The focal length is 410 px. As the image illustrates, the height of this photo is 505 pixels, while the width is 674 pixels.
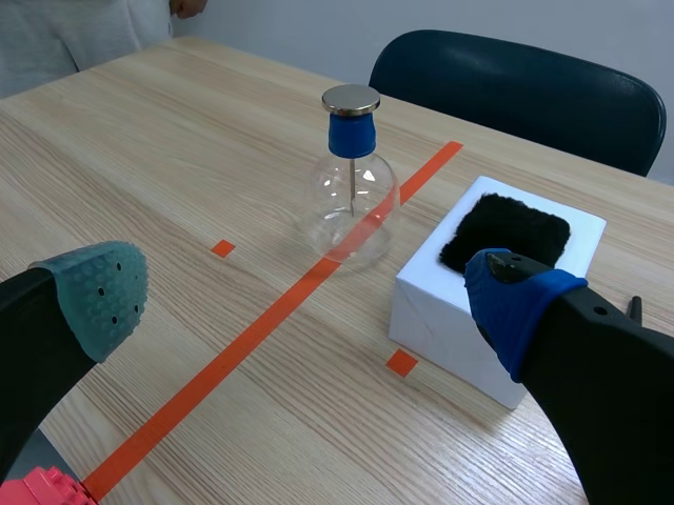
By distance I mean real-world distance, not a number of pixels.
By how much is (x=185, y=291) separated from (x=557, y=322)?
0.364 meters

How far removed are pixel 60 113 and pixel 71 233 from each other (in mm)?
315

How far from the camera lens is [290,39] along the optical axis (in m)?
1.590

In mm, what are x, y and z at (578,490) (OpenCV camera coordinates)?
(155, 159, 268)

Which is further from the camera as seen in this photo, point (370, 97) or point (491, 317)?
point (370, 97)

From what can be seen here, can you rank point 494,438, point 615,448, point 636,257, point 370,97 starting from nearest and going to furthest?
point 615,448, point 494,438, point 370,97, point 636,257

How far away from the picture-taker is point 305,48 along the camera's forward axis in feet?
5.201

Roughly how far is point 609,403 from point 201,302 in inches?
14.10

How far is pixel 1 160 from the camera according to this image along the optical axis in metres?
0.553

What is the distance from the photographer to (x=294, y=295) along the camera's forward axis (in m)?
0.386

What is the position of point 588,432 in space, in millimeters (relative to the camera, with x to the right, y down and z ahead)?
(46, 34, 76)

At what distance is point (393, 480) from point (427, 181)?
337 millimetres

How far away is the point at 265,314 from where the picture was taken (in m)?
0.371

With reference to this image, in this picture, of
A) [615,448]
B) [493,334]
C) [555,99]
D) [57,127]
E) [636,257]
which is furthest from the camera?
[57,127]

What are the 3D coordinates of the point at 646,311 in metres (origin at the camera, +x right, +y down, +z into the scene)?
(0.271, 0.055, 0.364)

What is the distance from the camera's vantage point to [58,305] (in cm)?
8.6

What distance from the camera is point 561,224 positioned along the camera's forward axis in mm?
322

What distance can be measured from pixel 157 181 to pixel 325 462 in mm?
394

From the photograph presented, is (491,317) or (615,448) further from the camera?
(491,317)

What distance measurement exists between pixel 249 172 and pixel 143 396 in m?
0.299

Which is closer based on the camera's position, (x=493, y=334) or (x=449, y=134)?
(x=493, y=334)

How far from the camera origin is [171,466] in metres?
0.283

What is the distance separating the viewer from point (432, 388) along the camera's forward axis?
320 millimetres
